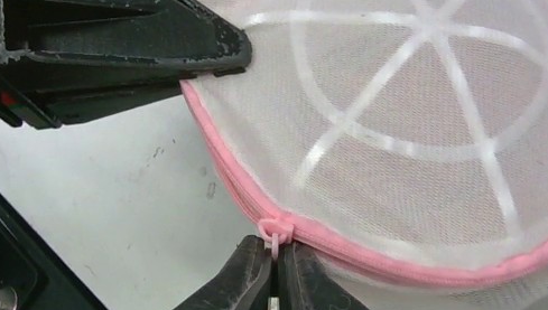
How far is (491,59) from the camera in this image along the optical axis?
0.154 meters

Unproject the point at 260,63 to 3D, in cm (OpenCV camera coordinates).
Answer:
(-0.5, -3.2, 17.2)

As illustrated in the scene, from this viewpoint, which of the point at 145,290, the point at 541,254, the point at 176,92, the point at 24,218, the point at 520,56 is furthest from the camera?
the point at 24,218

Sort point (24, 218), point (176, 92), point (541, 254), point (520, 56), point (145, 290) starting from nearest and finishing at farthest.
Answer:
point (541, 254) < point (520, 56) < point (176, 92) < point (145, 290) < point (24, 218)

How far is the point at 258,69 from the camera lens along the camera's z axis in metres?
0.171

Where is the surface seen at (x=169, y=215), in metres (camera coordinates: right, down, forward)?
(-0.073, 0.043, 0.341)

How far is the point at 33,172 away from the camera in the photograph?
1.381 ft

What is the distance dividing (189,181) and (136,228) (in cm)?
5.3

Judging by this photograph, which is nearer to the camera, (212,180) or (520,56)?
(520,56)

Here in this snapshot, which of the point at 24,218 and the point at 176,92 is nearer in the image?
the point at 176,92

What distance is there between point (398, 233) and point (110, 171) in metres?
0.298

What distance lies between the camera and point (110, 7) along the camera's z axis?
17.1 centimetres

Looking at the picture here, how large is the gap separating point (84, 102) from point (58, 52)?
0.077 feet

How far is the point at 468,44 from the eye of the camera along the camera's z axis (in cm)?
15.7

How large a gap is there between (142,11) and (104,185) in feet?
0.767

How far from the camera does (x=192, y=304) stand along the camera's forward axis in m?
0.089

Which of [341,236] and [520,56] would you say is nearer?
[341,236]

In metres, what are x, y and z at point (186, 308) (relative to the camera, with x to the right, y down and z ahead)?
(-0.016, 0.028, 0.087)

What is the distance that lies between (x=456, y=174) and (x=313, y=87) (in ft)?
0.172

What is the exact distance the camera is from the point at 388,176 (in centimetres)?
13.9

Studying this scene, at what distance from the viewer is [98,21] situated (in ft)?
0.569

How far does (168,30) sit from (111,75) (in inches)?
1.00

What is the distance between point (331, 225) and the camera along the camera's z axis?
0.134m
